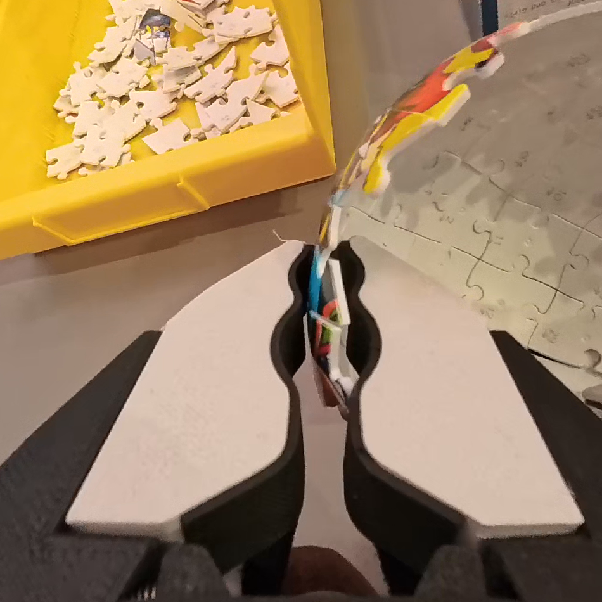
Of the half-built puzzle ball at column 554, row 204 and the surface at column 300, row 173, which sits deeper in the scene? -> The surface at column 300, row 173 is further away.
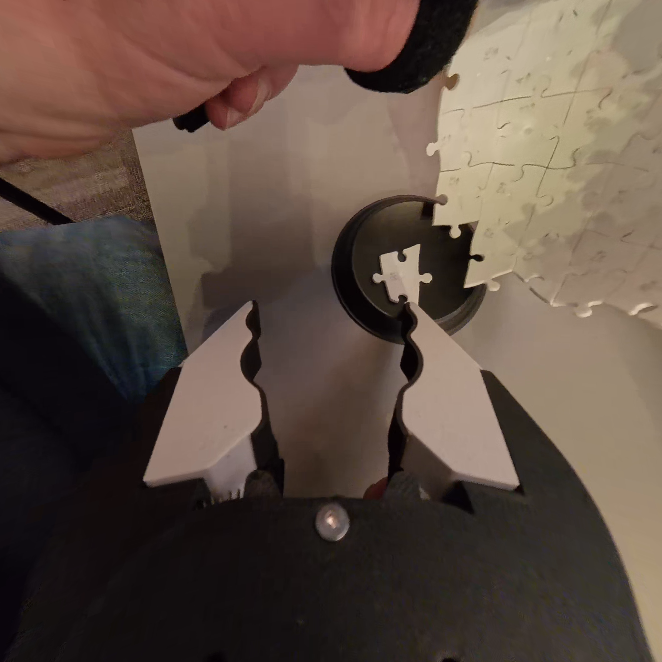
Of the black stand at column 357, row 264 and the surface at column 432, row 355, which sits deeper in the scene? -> The black stand at column 357, row 264 is further away.
